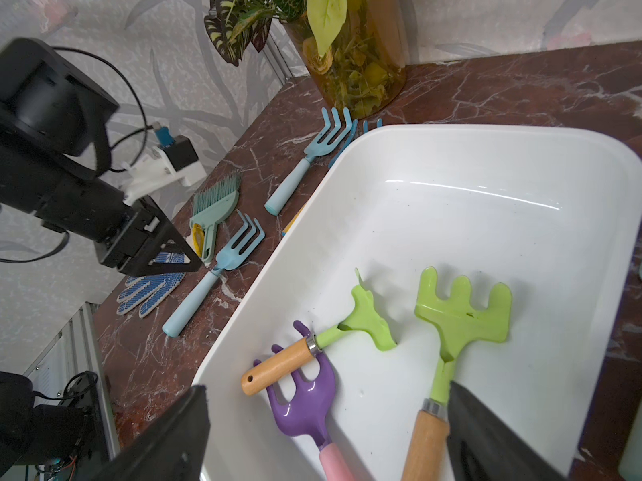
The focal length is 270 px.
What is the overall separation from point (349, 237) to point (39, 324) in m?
0.703

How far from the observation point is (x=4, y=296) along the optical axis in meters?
0.536

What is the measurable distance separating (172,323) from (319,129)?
15.55 inches

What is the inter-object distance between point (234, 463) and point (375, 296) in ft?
0.612

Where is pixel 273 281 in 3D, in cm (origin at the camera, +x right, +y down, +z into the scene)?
(-5.1, 4.1, 28.9)

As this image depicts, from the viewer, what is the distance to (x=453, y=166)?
28.4 centimetres

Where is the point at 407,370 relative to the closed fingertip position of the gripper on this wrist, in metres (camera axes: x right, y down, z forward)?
(0.074, 0.056, 0.142)

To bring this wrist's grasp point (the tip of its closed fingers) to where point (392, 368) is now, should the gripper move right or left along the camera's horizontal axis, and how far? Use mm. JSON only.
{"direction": "right", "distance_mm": 63}

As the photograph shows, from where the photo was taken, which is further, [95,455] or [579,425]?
[95,455]

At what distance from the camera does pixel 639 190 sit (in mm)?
161

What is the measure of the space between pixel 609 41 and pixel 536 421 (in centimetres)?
42.4

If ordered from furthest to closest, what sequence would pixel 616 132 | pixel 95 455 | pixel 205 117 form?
pixel 205 117
pixel 95 455
pixel 616 132

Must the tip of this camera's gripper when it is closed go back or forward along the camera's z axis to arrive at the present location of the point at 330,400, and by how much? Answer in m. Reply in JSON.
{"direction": "forward", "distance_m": 0.151}

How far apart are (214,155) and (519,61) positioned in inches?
25.51

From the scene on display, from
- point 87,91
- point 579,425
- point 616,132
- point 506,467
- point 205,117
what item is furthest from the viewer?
point 205,117

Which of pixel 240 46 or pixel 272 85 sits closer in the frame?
pixel 240 46

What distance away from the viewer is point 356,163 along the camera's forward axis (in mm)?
326

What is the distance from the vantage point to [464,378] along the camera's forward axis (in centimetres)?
21.4

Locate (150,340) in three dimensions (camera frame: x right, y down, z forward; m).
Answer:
(-0.274, 0.151, 0.437)

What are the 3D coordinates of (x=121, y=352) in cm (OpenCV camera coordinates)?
(-33.6, 17.7, 45.8)

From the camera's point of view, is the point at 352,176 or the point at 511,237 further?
the point at 352,176

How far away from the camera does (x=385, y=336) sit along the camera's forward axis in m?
0.251

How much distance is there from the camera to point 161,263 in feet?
1.030

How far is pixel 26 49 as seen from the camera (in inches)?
8.10

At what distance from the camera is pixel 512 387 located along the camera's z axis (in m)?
0.196

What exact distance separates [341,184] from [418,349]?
0.184 m

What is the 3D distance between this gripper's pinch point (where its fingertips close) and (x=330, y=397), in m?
0.174
